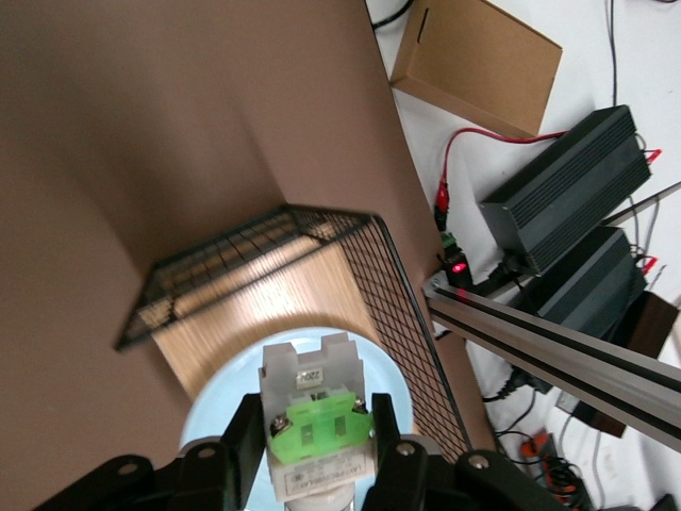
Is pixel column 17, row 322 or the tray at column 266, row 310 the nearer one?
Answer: tray at column 266, row 310
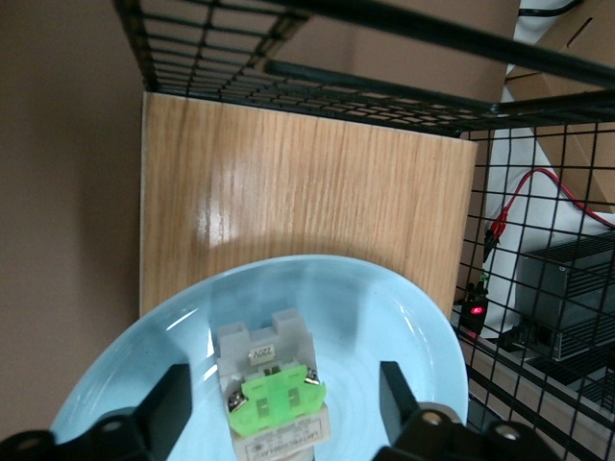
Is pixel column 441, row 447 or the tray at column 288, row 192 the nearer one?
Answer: pixel column 441, row 447
